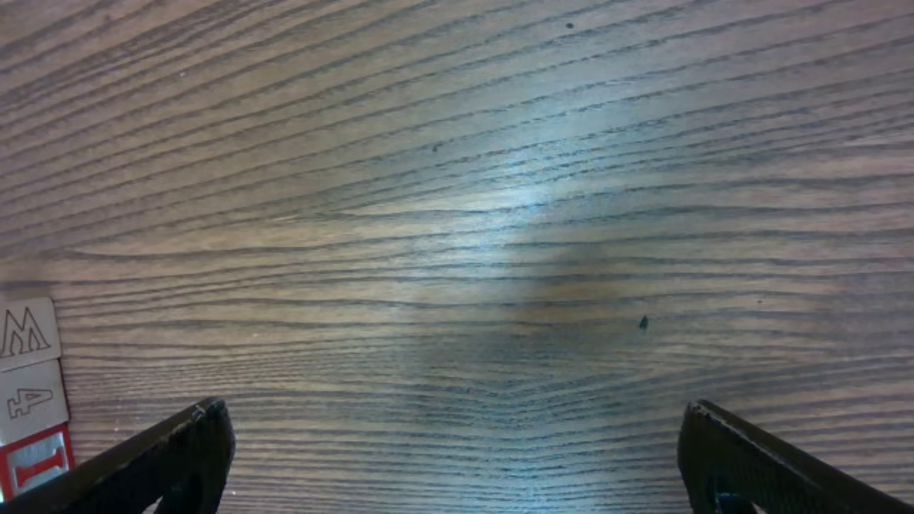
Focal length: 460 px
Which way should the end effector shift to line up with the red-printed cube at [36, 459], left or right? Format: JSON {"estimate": "left"}
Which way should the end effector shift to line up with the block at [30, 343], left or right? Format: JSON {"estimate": "left"}
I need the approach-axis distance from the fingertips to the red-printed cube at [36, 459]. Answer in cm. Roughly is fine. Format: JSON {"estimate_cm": 8}
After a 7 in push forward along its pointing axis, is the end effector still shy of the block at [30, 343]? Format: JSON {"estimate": false}
